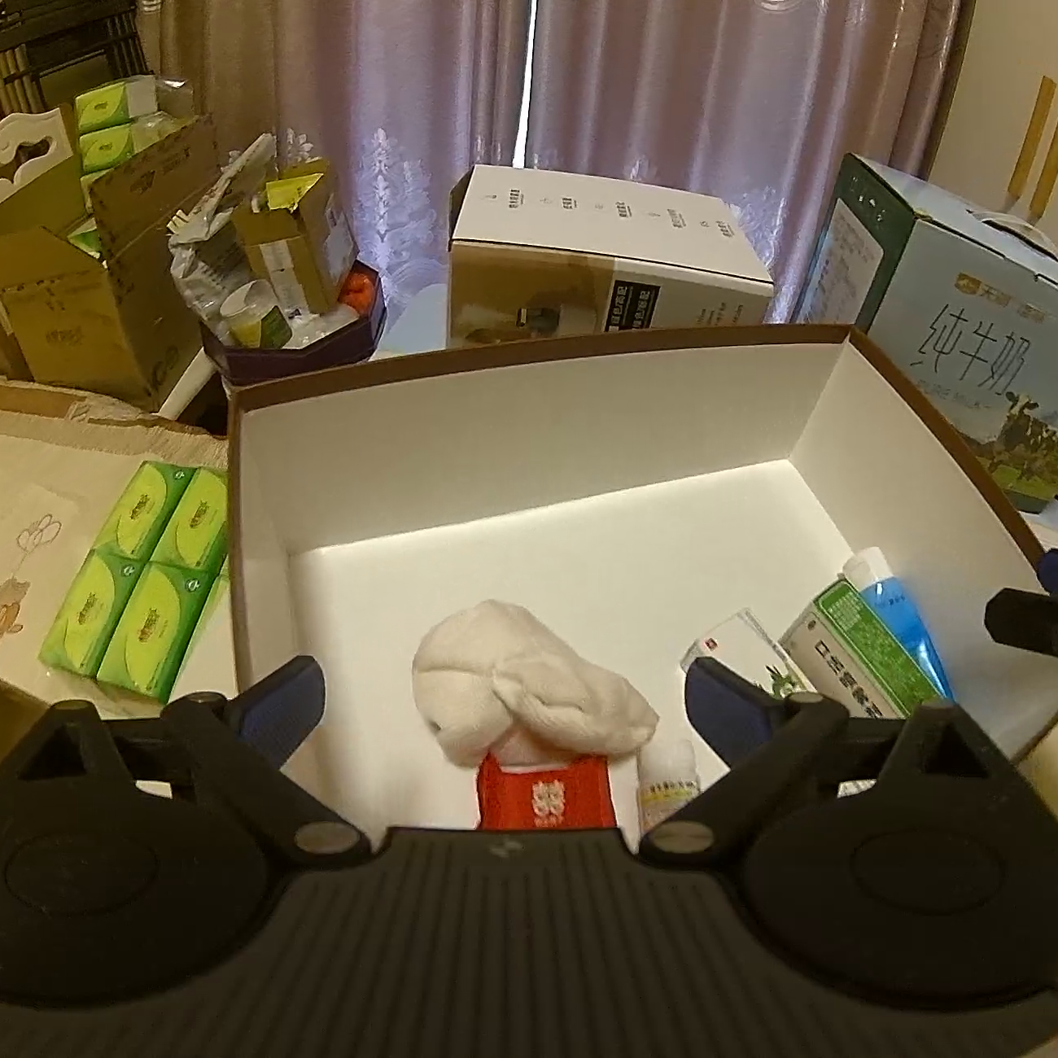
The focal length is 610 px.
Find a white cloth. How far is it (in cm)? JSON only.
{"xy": [491, 670], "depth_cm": 22.9}
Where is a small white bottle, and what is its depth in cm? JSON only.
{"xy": [668, 769], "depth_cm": 23.6}
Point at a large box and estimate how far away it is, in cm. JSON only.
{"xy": [551, 255], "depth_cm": 29.6}
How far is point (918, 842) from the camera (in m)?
0.049
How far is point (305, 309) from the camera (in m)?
0.828
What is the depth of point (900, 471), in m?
0.298
